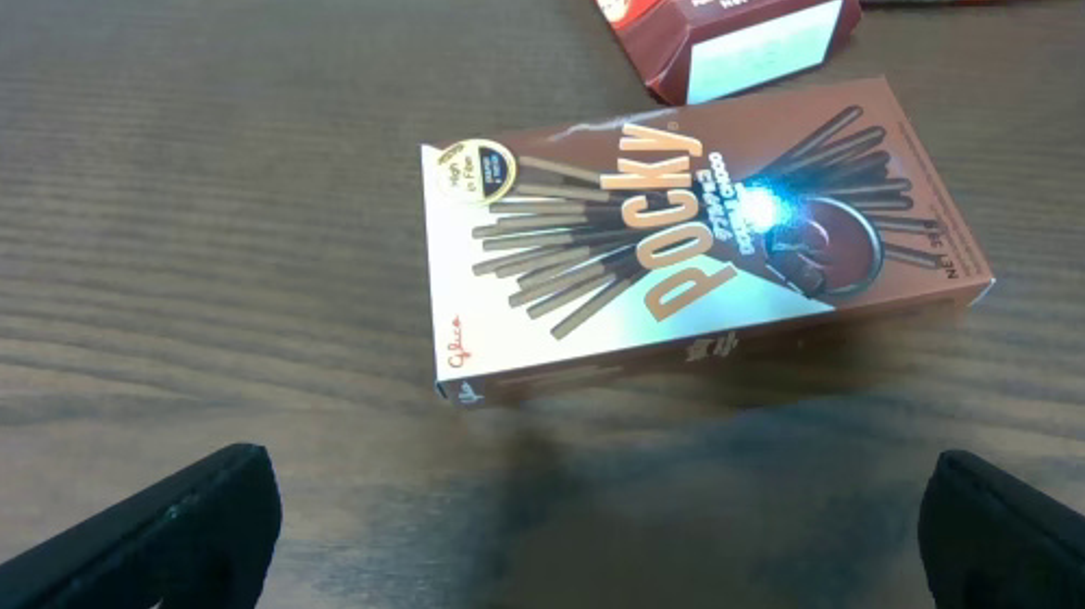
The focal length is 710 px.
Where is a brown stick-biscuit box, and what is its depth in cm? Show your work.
Pixel: (655, 235)
Opposite edges: (431, 279), (946, 194)
Apparent span = √((946 - 431)² + (279 - 194)²) = 522 px
True span ≈ 14.5 cm
Depth = focal length · true span / apparent span = 710 · 14.5 / 522 = 19.7 cm
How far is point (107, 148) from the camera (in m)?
0.244
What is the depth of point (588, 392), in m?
0.195
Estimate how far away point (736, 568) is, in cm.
17.2
